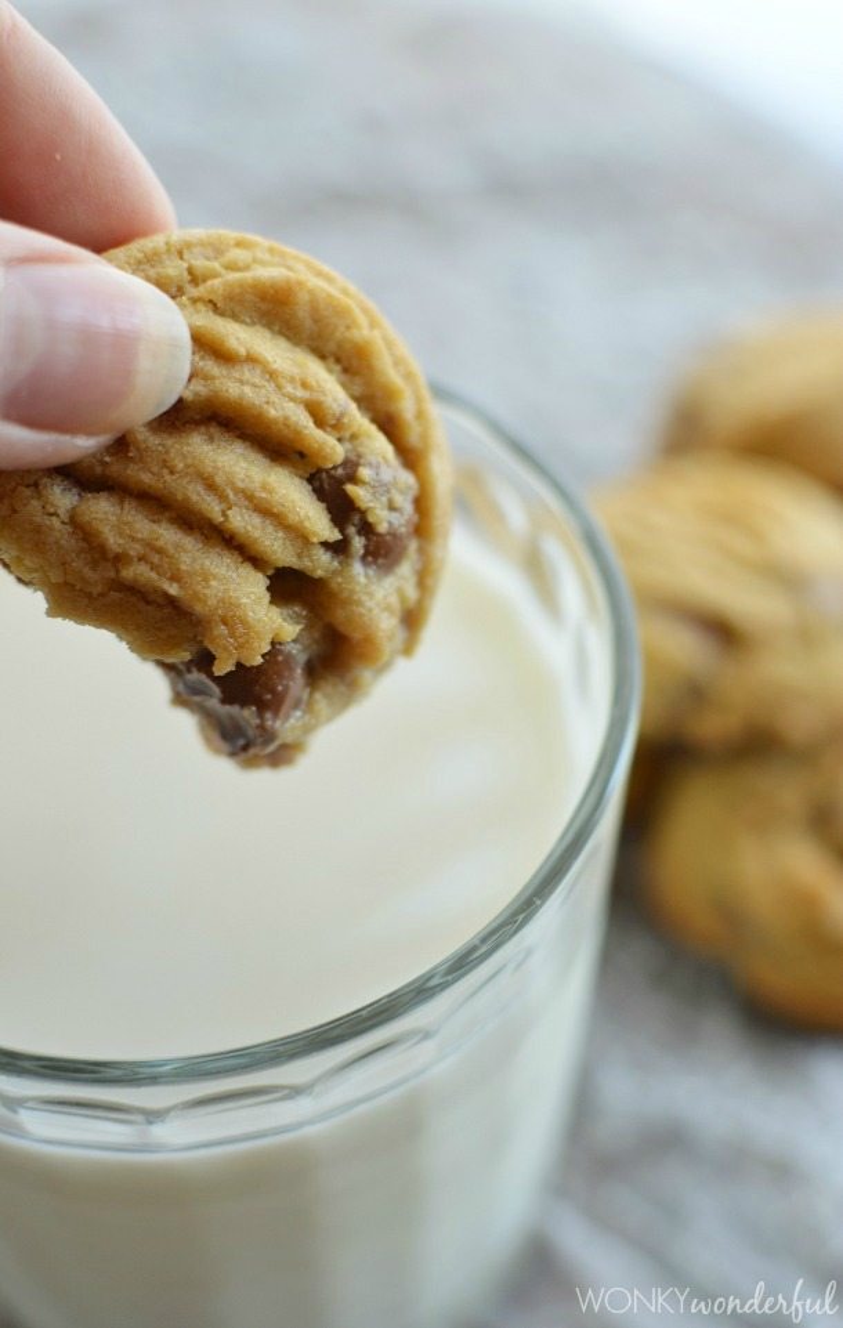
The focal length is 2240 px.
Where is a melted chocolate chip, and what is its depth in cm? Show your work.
Location: (245, 697)
Edges: (180, 698), (306, 691)
Size in pixels = √((306 - 180)² + (698 - 691)²) = 126 px
True size ≈ 1.1 cm
Depth = focal length · true size / size in pixels = 2240 · 1.1 / 126 = 19.6 cm
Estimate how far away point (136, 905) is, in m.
0.226
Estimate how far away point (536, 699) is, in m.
0.250
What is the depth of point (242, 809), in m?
0.234
